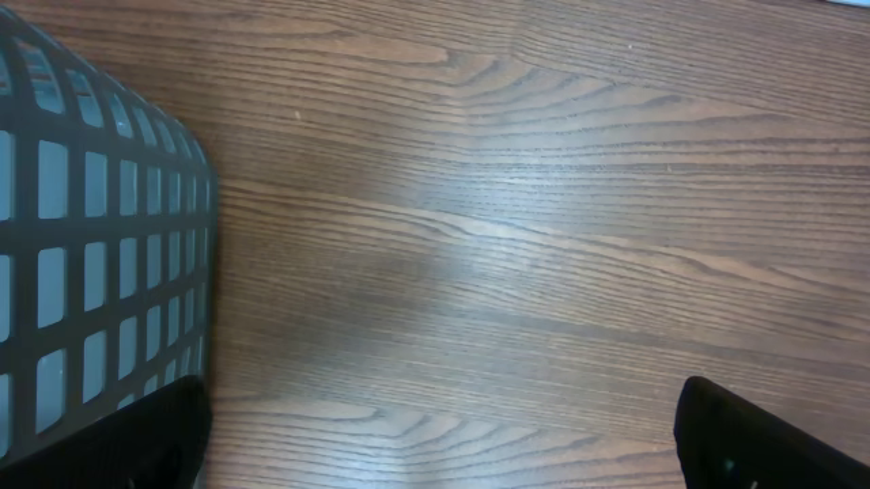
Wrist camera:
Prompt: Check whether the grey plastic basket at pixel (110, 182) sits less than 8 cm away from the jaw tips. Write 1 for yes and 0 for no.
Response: 0

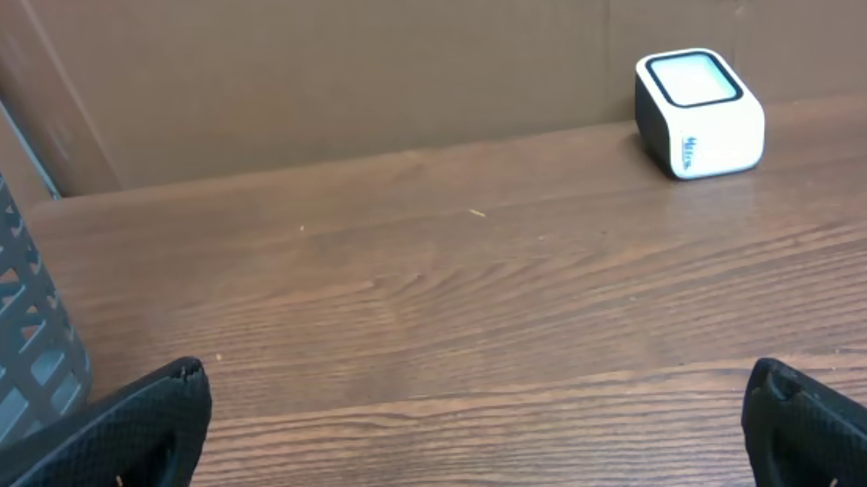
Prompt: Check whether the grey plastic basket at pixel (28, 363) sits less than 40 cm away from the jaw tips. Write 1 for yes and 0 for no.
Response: 1

